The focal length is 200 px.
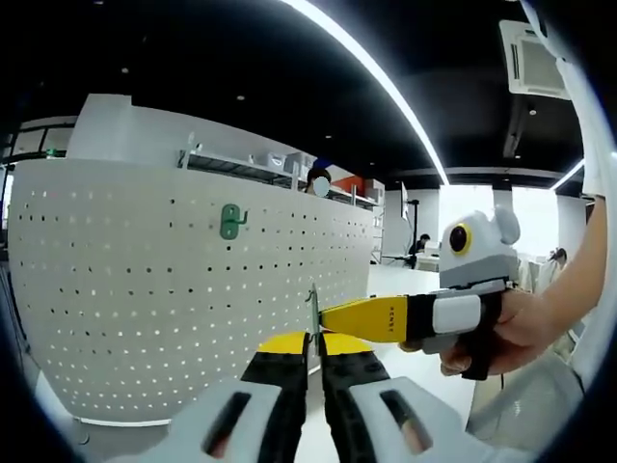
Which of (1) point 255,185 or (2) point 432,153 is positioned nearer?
(1) point 255,185

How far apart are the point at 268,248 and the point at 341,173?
4610mm

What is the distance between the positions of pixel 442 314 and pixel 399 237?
17.729ft

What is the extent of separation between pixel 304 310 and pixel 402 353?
0.337 m

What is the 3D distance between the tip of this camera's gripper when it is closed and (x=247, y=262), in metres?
0.164

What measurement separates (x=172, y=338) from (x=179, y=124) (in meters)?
2.894

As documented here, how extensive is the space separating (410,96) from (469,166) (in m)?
2.966

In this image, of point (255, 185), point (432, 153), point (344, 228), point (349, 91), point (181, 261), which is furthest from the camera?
point (432, 153)

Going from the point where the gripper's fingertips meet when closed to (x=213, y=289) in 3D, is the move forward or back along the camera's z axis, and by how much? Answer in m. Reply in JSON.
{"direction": "forward", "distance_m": 0.106}

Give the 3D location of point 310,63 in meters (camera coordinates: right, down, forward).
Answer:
(-0.004, -1.895, 1.647)

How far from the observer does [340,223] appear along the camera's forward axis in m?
0.408

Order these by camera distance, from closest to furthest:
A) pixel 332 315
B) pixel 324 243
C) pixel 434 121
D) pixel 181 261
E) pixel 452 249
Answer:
pixel 332 315 → pixel 452 249 → pixel 181 261 → pixel 324 243 → pixel 434 121

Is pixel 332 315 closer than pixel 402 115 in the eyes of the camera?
Yes

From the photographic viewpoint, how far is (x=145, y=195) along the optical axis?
0.533 feet

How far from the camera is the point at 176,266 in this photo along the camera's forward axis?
19.5cm

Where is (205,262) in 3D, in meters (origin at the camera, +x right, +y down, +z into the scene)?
(-0.128, 0.033, 0.222)

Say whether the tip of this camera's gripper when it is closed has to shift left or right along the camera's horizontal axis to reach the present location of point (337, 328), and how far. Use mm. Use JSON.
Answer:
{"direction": "right", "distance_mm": 17}

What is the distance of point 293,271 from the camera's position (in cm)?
32.6

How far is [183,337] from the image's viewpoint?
0.198m

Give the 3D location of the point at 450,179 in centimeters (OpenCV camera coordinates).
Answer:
(370.4, -148.3, 435.2)

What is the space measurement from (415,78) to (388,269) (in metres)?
2.334

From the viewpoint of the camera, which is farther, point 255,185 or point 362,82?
point 362,82

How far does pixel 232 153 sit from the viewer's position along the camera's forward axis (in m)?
2.642

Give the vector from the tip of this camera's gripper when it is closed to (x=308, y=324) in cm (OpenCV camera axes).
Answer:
(-0.2, 11.8, 23.8)

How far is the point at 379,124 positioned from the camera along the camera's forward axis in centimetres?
287.7

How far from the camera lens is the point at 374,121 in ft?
9.157

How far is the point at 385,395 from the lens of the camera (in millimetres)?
46
